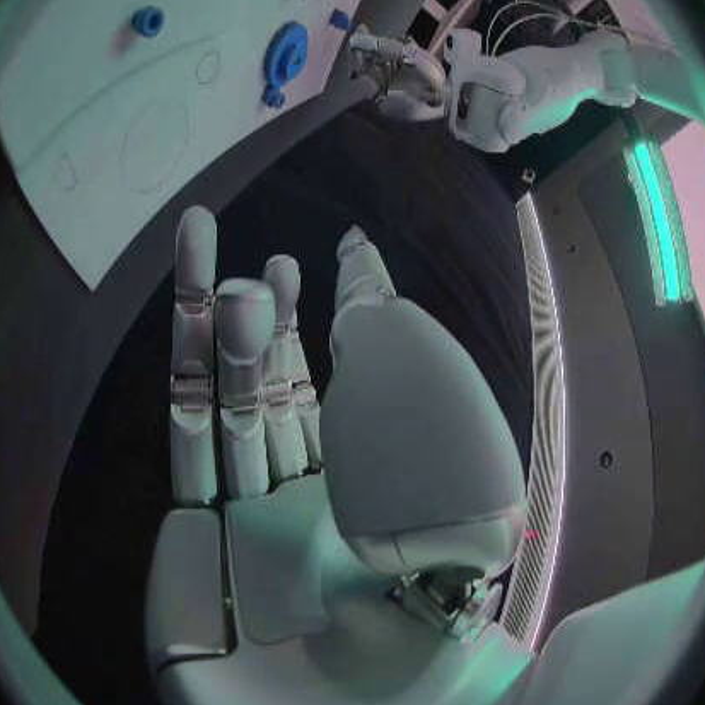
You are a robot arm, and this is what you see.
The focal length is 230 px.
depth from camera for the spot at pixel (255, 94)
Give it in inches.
Close to 6.4 inches.
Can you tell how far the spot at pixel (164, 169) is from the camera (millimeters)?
Somewhere near 123 millimeters.
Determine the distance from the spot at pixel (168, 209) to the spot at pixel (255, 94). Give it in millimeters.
My estimate is 129 millimeters.
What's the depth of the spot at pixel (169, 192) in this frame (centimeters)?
It's about 14.4 centimeters away.
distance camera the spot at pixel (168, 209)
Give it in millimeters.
Its depth is about 158 millimeters.
